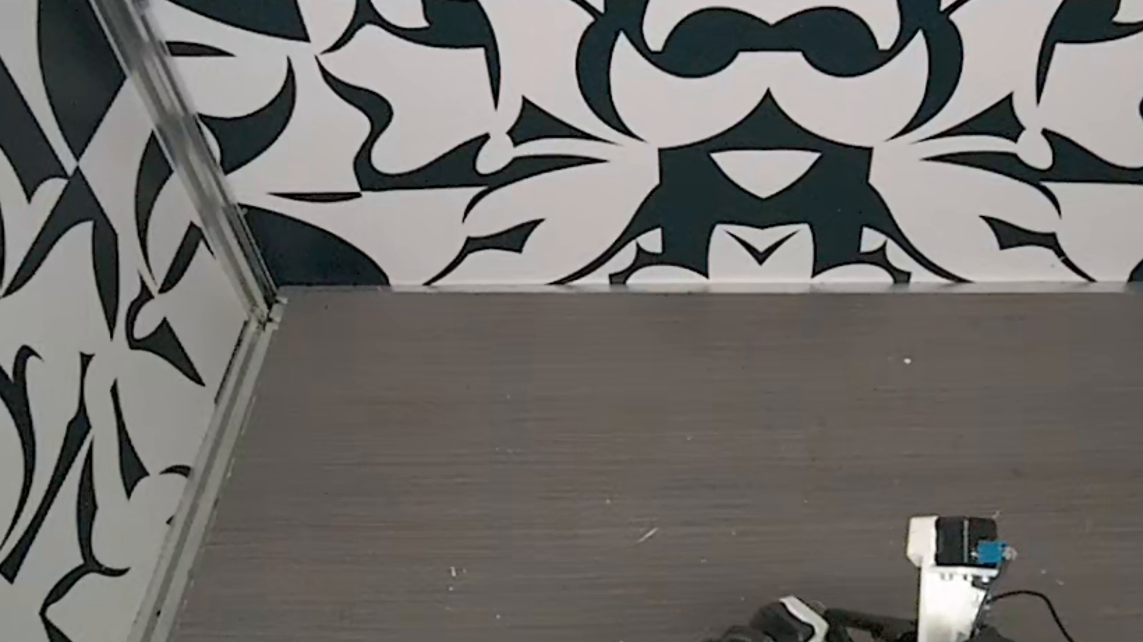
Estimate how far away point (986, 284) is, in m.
1.27
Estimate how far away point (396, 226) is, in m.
1.21
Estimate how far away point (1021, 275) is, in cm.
127.0
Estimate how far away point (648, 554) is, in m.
1.02
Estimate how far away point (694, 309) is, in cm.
125.4
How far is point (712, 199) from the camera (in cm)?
117.7
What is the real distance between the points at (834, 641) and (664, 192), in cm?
62.1
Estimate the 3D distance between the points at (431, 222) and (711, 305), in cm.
34.0
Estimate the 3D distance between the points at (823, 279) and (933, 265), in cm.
13.3
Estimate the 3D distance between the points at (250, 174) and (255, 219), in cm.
7.4
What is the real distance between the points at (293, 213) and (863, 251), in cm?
65.5
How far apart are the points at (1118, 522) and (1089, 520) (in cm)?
3.1
